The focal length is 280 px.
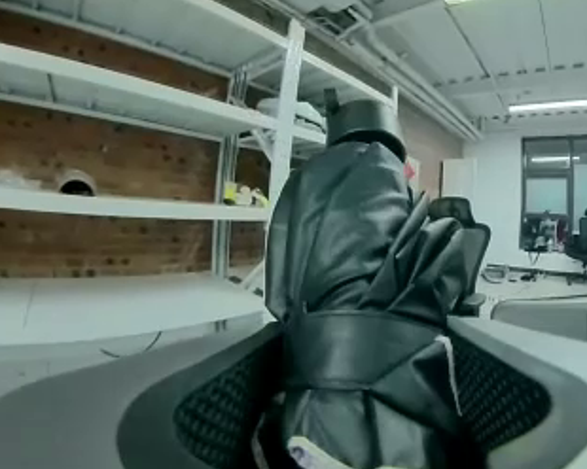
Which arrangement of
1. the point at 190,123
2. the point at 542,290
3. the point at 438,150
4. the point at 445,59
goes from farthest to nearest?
the point at 438,150, the point at 542,290, the point at 445,59, the point at 190,123

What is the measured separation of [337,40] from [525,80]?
2.440 metres

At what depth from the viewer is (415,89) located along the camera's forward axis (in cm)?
278.3

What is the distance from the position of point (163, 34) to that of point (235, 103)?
0.593 m

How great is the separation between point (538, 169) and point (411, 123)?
8.942 feet

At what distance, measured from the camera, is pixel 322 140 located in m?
1.479

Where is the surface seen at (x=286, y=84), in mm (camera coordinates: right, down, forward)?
(-55, -719, 1265)

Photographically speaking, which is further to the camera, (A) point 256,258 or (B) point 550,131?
(B) point 550,131

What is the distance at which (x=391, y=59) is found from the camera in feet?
7.298

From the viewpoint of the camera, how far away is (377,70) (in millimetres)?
2425

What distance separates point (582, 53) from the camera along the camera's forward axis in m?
1.614

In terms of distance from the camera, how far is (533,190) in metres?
3.815

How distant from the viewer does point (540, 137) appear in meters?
3.606

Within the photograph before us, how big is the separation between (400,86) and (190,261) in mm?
2760

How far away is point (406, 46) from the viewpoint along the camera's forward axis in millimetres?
2466

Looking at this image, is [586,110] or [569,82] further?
[586,110]

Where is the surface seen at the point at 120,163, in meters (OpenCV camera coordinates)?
(-0.938, -0.342, 1.443)

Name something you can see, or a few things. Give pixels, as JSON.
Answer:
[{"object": "bundled black fabric", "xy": [358, 305]}]
